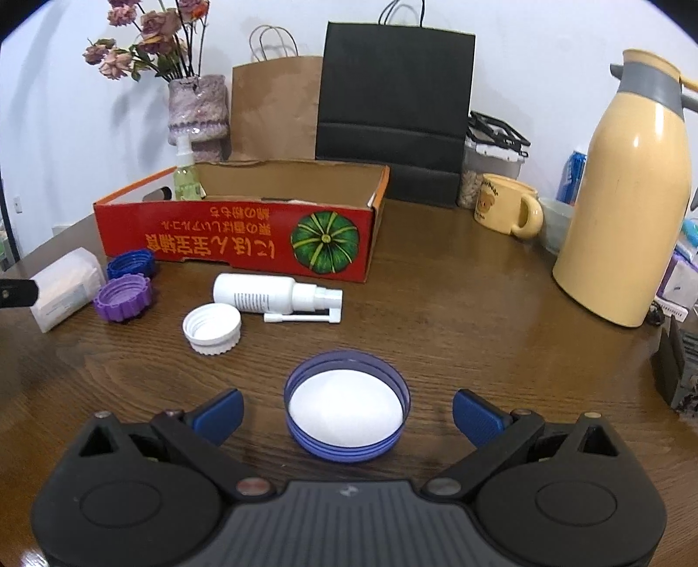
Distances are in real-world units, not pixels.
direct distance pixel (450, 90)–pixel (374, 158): 18 centimetres
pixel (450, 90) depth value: 42 centimetres
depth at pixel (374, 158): 51 centimetres
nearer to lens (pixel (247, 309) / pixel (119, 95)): pixel (247, 309)
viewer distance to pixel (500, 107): 50 centimetres
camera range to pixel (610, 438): 6 centimetres
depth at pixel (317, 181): 46 centimetres
